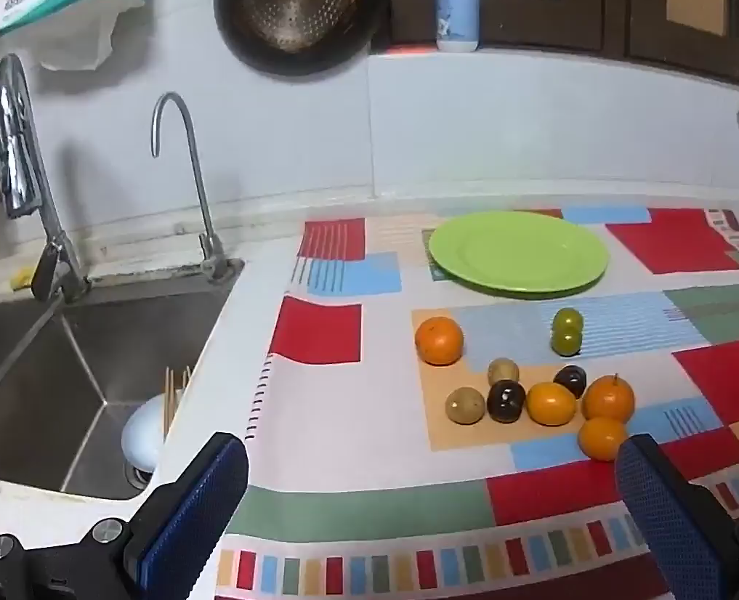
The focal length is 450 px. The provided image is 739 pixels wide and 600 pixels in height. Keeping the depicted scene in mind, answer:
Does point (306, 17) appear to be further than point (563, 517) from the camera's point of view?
Yes

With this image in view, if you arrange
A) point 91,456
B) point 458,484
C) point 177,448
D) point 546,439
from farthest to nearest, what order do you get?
1. point 91,456
2. point 177,448
3. point 546,439
4. point 458,484

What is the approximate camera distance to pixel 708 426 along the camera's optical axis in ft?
0.878

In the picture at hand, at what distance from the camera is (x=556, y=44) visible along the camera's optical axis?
560 millimetres

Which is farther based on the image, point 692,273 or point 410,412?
point 692,273

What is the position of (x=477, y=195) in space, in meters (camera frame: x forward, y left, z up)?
(0.616, -0.153, 0.152)

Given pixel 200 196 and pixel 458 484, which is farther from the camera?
pixel 200 196

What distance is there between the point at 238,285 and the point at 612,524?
47.1 centimetres

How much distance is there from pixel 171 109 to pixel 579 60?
585mm

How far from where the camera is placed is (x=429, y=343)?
36.3 centimetres

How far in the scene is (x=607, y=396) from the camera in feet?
0.909

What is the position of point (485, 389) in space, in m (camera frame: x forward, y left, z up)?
(0.343, -0.092, -0.072)

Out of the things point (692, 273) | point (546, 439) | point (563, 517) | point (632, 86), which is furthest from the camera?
point (632, 86)

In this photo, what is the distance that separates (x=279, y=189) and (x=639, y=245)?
1.707 feet

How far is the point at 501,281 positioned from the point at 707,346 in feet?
0.764

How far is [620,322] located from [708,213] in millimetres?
415

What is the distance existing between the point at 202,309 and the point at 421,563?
454mm

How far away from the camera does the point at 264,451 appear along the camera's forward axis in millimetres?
304

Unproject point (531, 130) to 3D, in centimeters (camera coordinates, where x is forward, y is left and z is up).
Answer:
(57.4, -22.5, 24.5)

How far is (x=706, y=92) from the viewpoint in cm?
51.0

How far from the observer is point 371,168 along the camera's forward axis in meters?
0.613

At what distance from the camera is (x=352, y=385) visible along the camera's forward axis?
364 millimetres

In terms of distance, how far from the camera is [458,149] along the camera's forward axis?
0.595 meters
